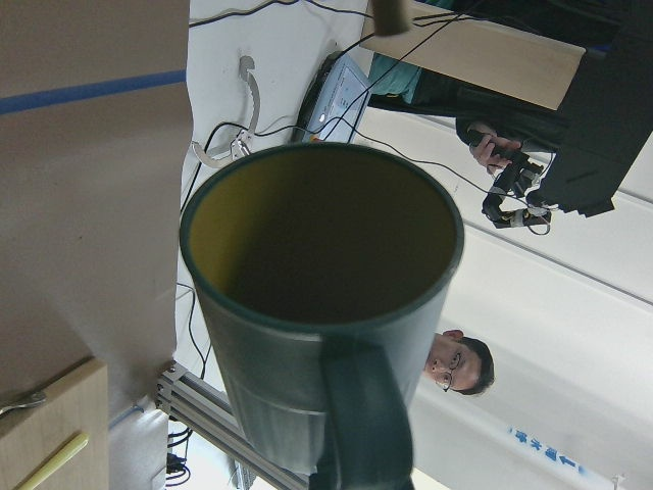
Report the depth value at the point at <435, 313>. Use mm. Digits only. 118
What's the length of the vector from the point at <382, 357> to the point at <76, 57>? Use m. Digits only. 0.323
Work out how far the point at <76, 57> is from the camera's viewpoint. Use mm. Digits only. 321
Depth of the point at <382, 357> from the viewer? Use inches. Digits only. 4.0
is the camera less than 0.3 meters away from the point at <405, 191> Yep.
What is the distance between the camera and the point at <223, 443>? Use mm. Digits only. 580
